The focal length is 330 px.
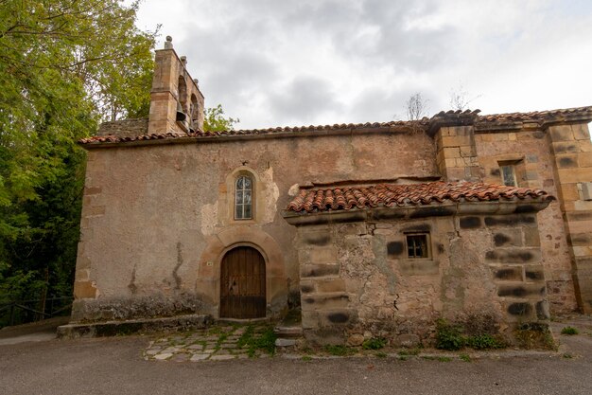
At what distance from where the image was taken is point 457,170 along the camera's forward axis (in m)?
7.74

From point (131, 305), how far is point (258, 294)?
3.03 meters

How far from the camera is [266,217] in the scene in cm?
820

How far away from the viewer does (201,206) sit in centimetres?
827

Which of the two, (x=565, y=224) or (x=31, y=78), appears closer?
(x=31, y=78)

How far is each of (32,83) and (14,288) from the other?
8546 mm

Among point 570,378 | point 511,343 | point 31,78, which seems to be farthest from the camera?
point 31,78

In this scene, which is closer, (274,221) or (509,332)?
(509,332)

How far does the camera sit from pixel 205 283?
7887 millimetres

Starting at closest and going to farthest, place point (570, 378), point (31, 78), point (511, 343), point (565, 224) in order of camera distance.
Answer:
point (570, 378) < point (511, 343) < point (31, 78) < point (565, 224)

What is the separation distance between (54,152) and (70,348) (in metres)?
8.30

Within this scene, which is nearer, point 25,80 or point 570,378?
point 570,378

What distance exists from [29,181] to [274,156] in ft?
23.4

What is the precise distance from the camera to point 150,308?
25.6 ft

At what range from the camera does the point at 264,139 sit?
862 centimetres

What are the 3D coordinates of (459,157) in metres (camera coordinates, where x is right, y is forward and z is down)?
(3.90, 7.81, -0.95)

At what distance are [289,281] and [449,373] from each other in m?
4.23

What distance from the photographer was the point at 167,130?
1040 cm

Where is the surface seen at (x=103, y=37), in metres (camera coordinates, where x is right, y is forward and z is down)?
(-4.70, 7.97, -3.90)

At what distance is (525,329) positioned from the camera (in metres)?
5.02

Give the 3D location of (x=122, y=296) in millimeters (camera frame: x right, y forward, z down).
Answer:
(-4195, 7895, 2377)

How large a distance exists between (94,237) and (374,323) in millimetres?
7090

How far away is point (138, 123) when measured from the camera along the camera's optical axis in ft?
35.8
